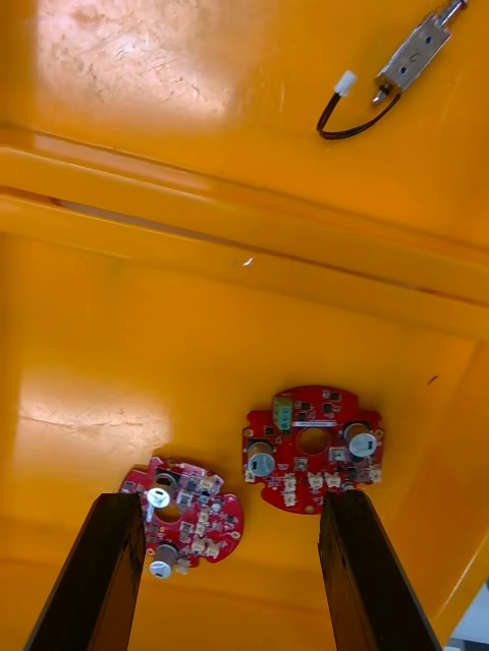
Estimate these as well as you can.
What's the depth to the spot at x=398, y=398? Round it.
25 centimetres

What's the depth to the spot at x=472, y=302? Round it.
17 centimetres

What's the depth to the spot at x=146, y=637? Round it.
29 centimetres

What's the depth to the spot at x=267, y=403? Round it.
25 centimetres

